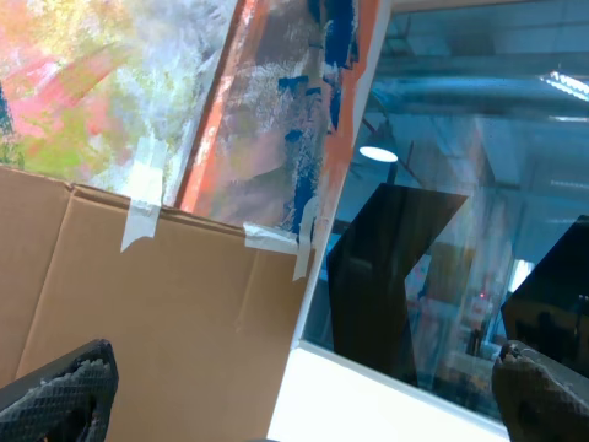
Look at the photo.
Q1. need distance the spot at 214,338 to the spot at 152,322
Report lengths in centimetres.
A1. It comes to 14.9 cm.

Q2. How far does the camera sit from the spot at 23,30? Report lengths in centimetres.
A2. Approximately 42.9 cm.

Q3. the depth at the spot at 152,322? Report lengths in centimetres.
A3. 61.9 cm or so.

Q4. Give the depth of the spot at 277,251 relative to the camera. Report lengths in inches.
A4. Somewhere near 33.3 in.

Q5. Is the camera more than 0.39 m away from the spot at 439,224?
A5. yes

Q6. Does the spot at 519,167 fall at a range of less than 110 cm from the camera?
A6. yes

